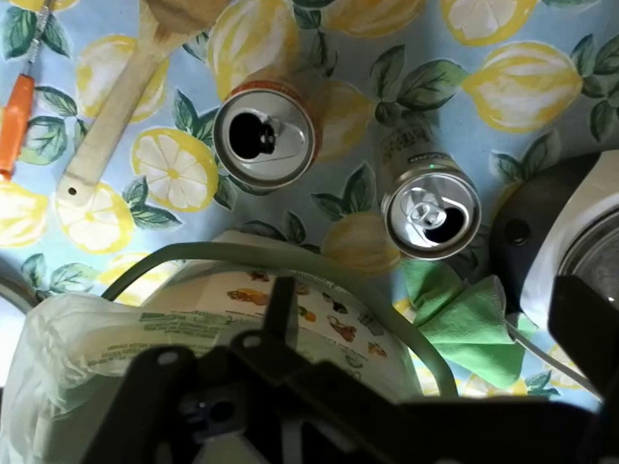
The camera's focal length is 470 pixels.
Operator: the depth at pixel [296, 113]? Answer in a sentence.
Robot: Along the camera's viewing axis, pixel [296, 113] is 24.5 cm out.
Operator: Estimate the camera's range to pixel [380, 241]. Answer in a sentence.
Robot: From the viewpoint of this photo, pixel [380, 241] is 43.9 cm away.
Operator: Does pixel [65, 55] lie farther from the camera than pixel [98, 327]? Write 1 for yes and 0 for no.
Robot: 1
